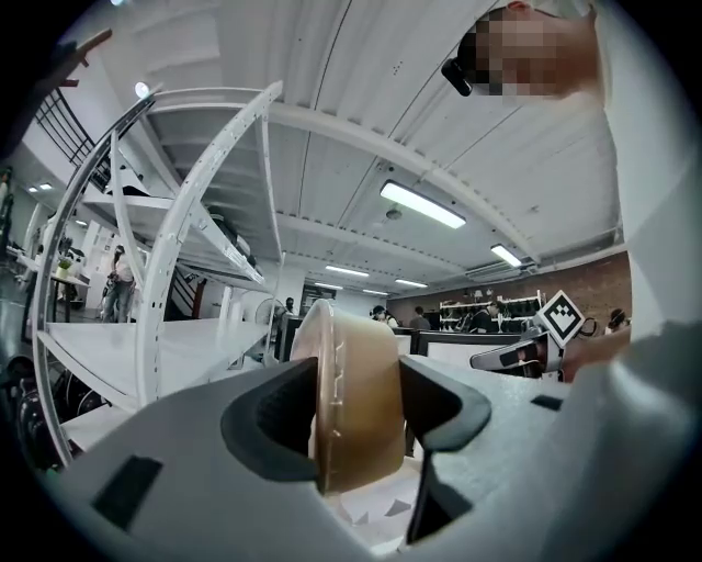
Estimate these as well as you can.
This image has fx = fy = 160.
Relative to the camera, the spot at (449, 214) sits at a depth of 1.71 meters.
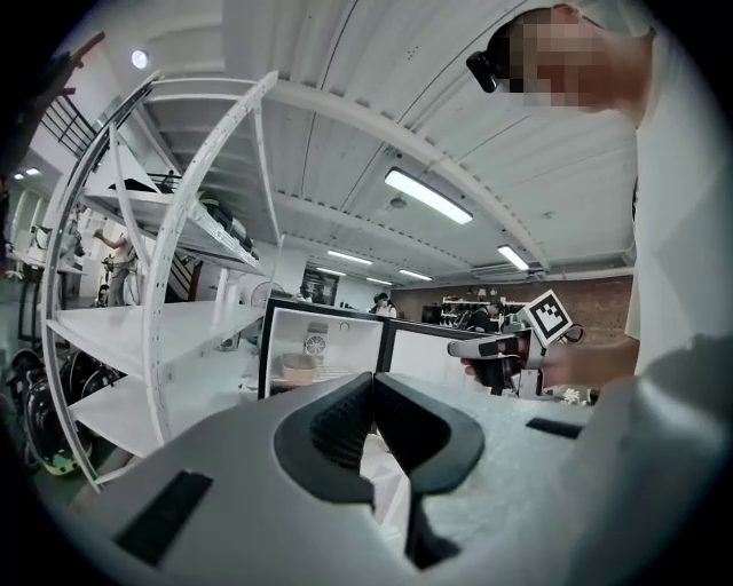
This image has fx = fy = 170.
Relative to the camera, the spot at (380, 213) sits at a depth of 2.85 meters.
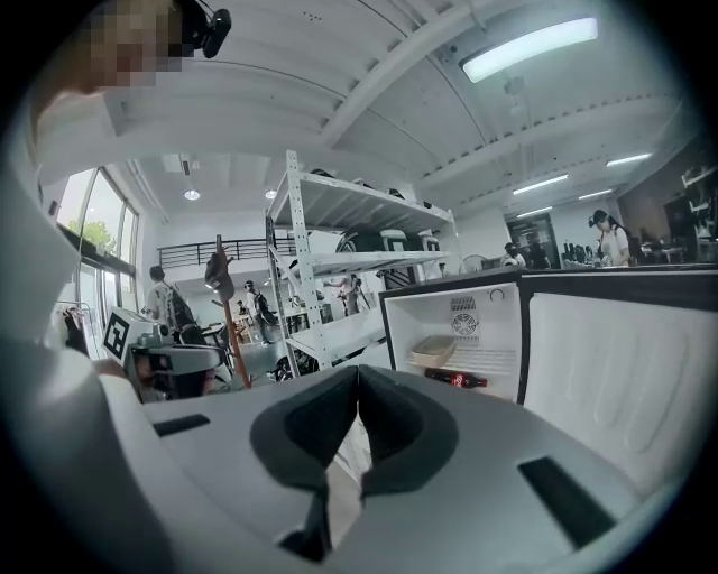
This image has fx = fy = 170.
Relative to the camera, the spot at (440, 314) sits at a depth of 0.62 meters.
